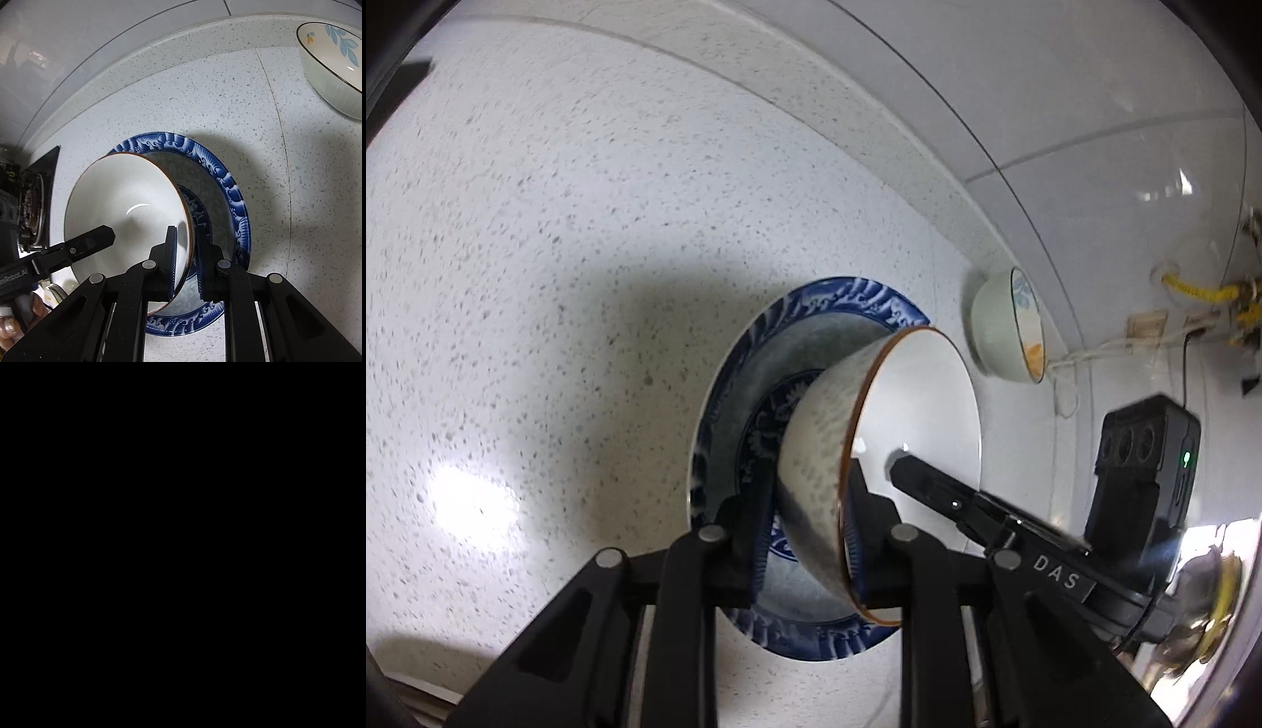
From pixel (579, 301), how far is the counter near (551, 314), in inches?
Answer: 0.5 inches
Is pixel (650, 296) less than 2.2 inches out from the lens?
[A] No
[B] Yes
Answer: A
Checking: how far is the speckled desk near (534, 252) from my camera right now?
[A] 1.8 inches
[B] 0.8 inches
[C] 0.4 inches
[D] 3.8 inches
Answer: D
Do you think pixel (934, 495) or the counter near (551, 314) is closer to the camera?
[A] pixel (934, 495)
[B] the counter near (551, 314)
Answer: B
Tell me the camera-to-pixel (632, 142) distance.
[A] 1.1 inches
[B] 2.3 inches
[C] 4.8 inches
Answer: C
